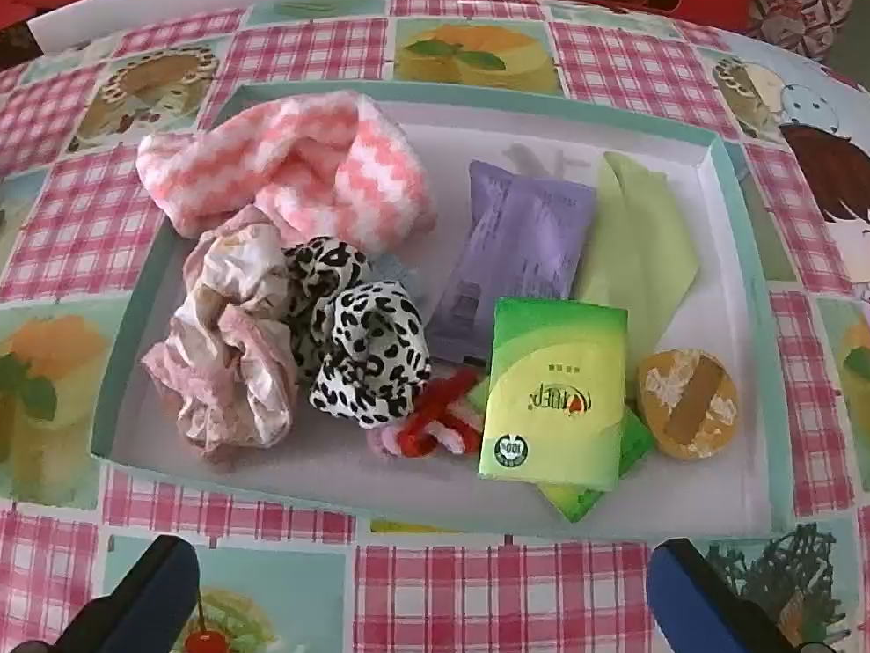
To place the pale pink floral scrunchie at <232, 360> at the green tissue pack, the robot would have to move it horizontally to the right in the image.
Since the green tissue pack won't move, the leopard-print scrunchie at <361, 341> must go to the right in the image to meet it.
